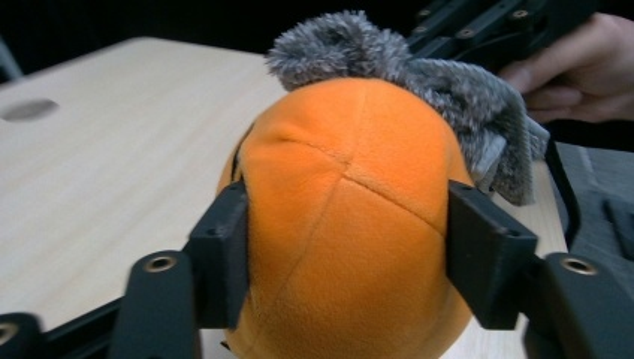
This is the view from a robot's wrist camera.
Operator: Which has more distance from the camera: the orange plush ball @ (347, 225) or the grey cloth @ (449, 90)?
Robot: grey cloth
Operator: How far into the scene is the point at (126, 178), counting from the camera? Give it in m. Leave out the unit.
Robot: 0.267
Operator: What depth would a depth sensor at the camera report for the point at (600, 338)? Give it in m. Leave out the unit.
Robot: 0.048
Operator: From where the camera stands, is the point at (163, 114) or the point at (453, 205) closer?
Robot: point at (453, 205)
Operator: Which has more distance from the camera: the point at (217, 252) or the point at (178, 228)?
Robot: point at (178, 228)
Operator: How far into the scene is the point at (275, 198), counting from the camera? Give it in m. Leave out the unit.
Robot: 0.083
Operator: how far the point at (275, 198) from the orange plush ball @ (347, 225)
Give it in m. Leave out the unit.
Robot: 0.019
